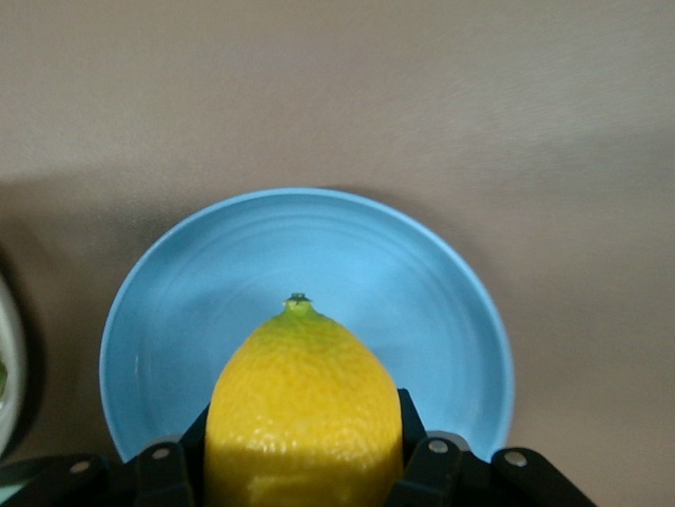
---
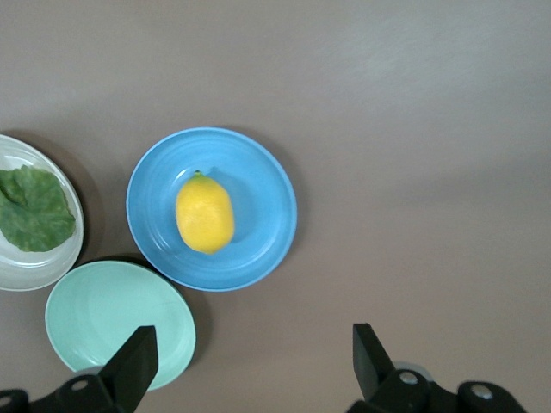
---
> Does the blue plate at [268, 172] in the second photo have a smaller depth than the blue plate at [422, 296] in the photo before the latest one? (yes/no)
No
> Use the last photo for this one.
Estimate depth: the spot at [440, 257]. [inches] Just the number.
16.0
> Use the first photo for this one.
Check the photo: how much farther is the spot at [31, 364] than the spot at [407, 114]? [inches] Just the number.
1.2
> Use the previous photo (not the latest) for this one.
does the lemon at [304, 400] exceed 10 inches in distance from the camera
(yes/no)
No
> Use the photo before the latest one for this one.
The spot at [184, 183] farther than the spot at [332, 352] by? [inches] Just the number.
3.5
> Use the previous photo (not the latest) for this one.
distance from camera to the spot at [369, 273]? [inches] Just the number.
7.7
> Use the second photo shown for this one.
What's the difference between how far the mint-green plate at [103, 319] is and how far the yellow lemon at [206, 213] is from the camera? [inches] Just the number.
3.9
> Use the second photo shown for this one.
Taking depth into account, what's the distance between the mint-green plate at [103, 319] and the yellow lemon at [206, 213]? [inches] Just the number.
9.3
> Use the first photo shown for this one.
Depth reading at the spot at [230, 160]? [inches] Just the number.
7.8
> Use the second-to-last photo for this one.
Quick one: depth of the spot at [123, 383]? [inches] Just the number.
7.7
